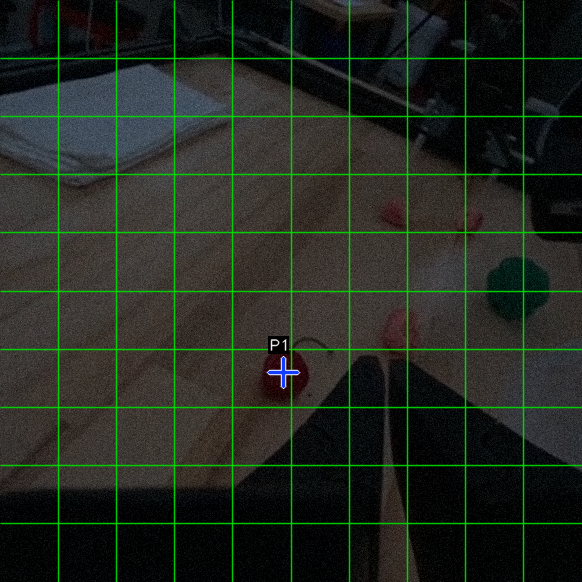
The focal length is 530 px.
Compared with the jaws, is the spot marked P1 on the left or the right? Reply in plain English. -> The spot marked P1 is positioned to the gripper's left.
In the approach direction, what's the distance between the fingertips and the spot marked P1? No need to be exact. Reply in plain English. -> Along the gripper's pointing direction, the spot marked P1 lies ahead of the fingertips by 153 millimeters.
